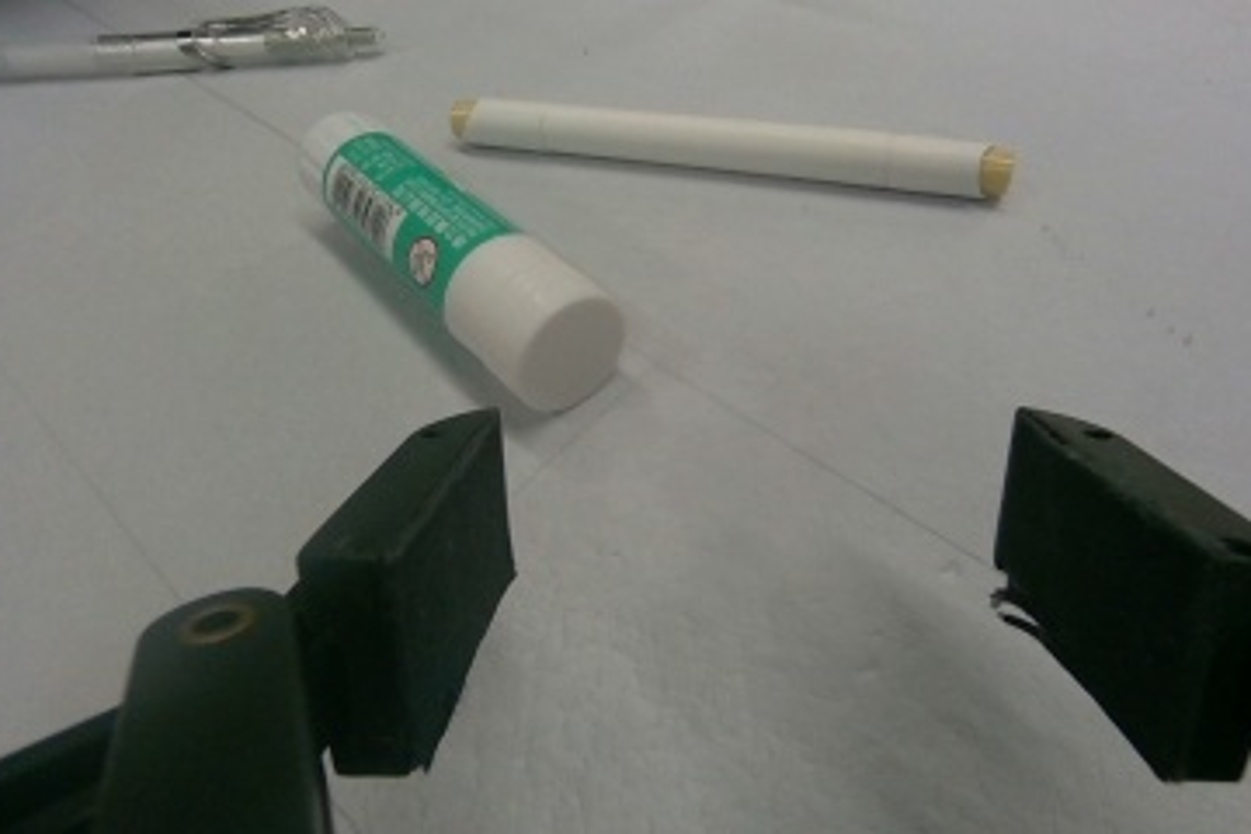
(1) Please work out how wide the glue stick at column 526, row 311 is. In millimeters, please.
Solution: 23 millimeters
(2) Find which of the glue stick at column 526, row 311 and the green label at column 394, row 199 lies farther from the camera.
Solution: the green label
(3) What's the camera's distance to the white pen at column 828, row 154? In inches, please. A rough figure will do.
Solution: 7 inches
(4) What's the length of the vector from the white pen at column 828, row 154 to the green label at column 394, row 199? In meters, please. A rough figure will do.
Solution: 0.10 meters
